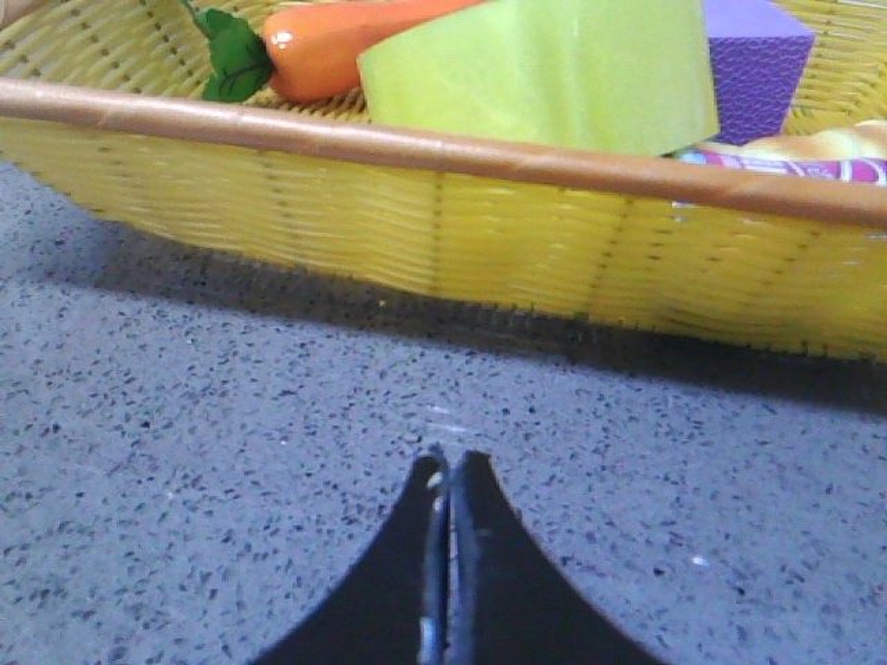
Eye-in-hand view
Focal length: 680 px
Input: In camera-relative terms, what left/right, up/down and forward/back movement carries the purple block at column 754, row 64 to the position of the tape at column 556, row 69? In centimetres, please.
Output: Left by 9.9 cm, down by 4.1 cm and back by 10.7 cm
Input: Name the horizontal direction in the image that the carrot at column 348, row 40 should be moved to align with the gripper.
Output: Right
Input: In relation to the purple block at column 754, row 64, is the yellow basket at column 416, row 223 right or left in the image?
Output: Left
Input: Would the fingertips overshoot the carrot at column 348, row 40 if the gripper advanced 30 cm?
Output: Yes
